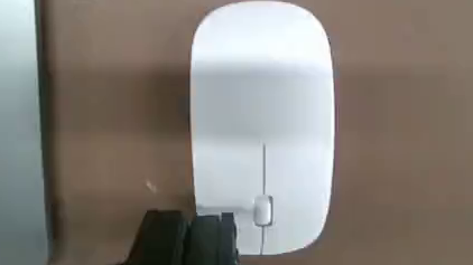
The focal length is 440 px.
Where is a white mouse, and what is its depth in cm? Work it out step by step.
Position in the image: (262, 65)
Endpoints: (262, 1), (262, 254)
Apparent size = 254 - 1 = 253 px
Actual size ≈ 10.9 cm
Distance = focal length * actual size / apparent size = 440 * 10.9 / 253 = 19.0 cm
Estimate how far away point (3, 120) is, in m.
0.182
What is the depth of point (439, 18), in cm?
18.8
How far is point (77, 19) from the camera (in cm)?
18.3
